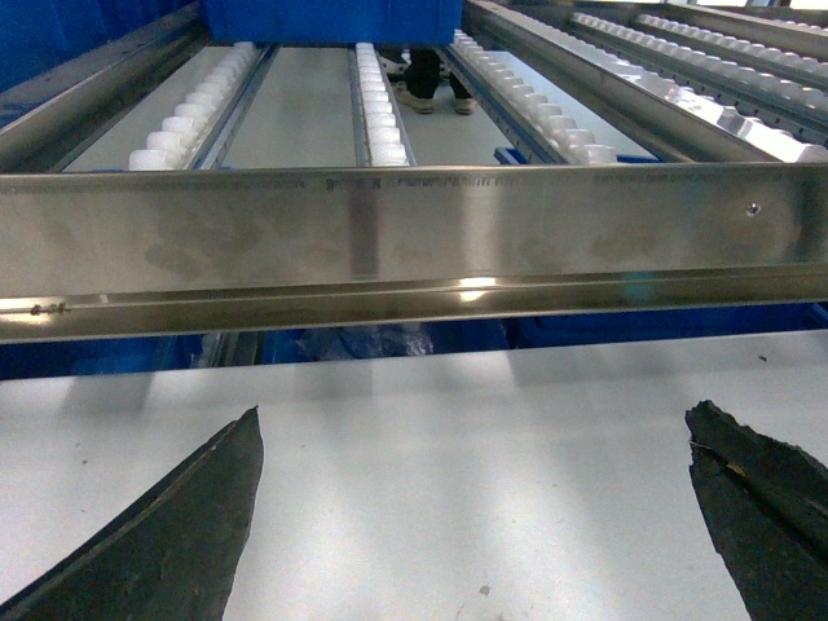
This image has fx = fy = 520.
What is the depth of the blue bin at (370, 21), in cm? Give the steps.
Actual size: about 32.3 cm
Opposite edges: (207, 21), (459, 21)
Apparent size = 459 - 207 = 252 px
Depth = focal length * actual size / apparent size = 520 * 32.3 / 252 = 66.7 cm
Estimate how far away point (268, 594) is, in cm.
27.5
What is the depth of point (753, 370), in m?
0.41
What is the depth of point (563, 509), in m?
0.32
